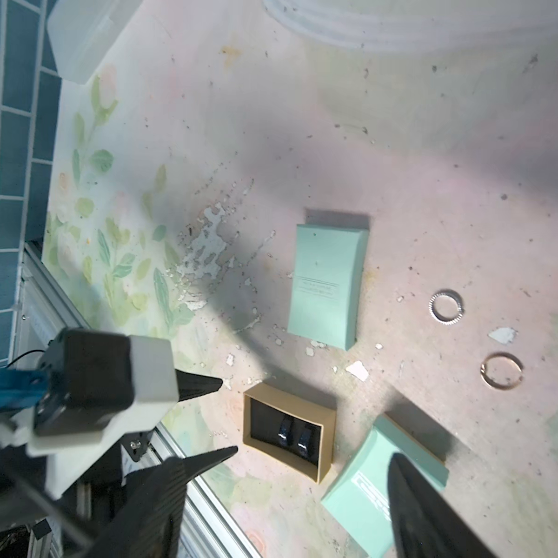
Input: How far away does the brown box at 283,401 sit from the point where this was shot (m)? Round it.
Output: About 0.26 meters.
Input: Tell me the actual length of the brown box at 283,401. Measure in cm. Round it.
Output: About 8 centimeters.
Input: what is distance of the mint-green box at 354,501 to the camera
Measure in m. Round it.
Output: About 0.22 meters.
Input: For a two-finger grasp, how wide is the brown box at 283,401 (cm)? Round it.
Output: About 5 centimeters.
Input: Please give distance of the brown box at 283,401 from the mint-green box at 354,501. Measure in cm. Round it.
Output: About 8 centimeters.
